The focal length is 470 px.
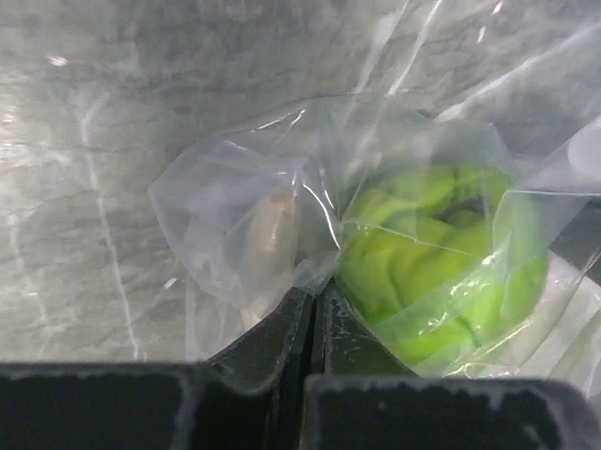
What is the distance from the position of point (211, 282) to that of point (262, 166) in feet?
0.151

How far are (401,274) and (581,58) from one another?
11.2 cm

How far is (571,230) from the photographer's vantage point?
153mm

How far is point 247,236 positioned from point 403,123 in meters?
0.064

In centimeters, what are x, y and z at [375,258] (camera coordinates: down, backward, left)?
(1.0, -14.1, -2.3)

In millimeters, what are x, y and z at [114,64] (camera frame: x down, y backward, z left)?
(-38, -115, 44)

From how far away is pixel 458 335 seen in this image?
0.133m

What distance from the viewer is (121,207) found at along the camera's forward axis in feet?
0.450

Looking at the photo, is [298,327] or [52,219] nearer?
[298,327]

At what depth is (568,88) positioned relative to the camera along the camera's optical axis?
17.3cm

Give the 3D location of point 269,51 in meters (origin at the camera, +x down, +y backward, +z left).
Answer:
(-0.046, -0.125, 0.008)

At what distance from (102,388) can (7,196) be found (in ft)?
0.359

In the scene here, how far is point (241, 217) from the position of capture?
150mm

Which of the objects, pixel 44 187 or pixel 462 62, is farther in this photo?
pixel 462 62

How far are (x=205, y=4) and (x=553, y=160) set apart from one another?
6.02 inches

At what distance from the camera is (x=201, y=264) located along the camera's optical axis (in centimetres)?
15.8

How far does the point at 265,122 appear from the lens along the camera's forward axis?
13.7cm

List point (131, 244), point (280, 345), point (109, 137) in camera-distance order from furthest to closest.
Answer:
point (131, 244), point (109, 137), point (280, 345)

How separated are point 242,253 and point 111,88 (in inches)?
2.51

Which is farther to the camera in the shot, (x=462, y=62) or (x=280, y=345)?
(x=462, y=62)

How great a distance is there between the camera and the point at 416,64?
5.65 inches

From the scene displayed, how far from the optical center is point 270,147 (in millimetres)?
142

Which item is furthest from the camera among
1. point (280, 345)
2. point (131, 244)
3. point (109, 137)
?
point (131, 244)
